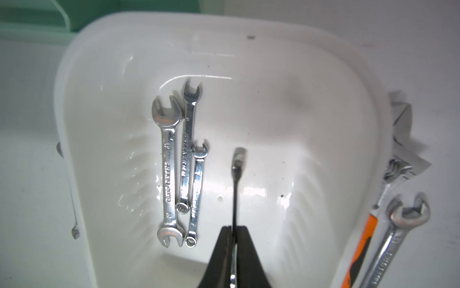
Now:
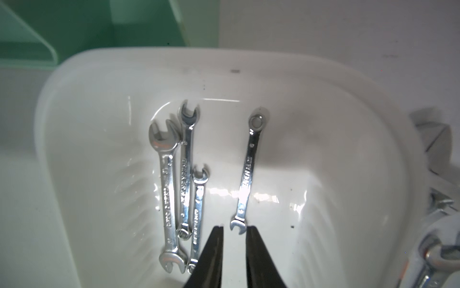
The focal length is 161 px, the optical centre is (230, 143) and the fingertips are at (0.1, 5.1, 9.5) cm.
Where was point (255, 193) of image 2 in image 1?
[252, 166]
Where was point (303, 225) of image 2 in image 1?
[293, 195]
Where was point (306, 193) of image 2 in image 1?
[297, 165]
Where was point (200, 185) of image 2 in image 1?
[200, 160]
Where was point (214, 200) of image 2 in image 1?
[212, 174]
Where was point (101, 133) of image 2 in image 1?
[110, 102]
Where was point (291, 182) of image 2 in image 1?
[283, 155]
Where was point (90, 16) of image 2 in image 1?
out of view
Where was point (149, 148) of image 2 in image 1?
[151, 123]
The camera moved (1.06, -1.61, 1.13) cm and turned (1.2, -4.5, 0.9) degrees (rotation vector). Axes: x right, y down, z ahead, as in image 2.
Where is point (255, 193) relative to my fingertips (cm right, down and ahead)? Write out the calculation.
Same point in image 1: (252, 166)
Lens distortion: small, but non-square pixels can throw off triangulation
Depth by eye: about 13.4 cm
Right of the camera: about 2.1 cm
Down from the camera: about 3.9 cm
From the fingertips = (right, down, depth) - fingertips = (2.1, 3.9, 13.4) - (0.1, 5.1, 9.5) = (2.0, -1.2, 3.9) cm
Between the fingers? no
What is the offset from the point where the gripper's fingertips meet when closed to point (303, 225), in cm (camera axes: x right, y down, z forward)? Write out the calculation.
Same point in image 1: (293, 195)
Lens distortion: small
Without the rotation = (293, 195) rotated by (-1.2, 4.5, -0.9) degrees = (309, 200)
Disparity in y = 200 - 225 = -25 px
Pixels from centre = 200 - 143 = 57 px
Depth = (focal length * move down - pixels from centre * move ahead) / disparity = (161 * (-1.61) - 57 * 1.13) / (-25) = (-259.21 - 64.41) / (-25) = -323.62 / (-25) = 12.9 cm
Right of the camera: about 5.9 cm
Down from the camera: about 6.1 cm
From the fingertips = (right, down, depth) - fingertips = (5.9, 6.1, 12.9) - (0.1, 5.1, 9.5) = (5.8, 1.0, 3.4) cm
Between the fingers? no
